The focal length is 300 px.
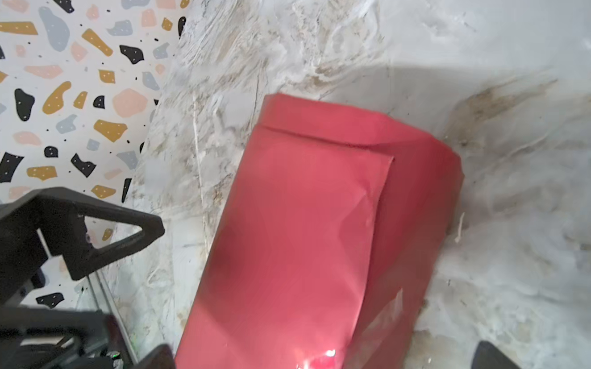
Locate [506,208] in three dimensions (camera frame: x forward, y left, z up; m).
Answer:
(0.160, -0.121, -0.013)

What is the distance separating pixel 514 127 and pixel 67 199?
0.299 meters

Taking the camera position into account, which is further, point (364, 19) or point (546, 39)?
point (364, 19)

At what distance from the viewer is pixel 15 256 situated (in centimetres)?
20.9

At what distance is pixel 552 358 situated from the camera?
13.3cm

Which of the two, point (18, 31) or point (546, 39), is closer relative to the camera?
point (546, 39)

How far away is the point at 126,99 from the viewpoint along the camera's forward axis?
0.660m

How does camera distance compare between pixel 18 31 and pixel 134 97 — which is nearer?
pixel 18 31

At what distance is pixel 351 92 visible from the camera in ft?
0.872

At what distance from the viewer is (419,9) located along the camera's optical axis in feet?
0.767

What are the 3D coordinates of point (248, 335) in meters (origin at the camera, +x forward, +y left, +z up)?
(0.172, 0.025, -0.080)

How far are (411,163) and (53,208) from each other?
0.242 m

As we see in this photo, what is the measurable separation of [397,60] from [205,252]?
0.959 feet

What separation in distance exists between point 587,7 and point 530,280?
0.147 meters

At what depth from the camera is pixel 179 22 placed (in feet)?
2.244

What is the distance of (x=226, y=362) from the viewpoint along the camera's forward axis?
0.180 m

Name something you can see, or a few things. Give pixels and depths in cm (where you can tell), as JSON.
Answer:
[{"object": "paper", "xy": [309, 255], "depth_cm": 15.0}, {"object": "clear tape strip", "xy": [380, 320]}]

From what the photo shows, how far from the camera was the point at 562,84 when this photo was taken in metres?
0.154
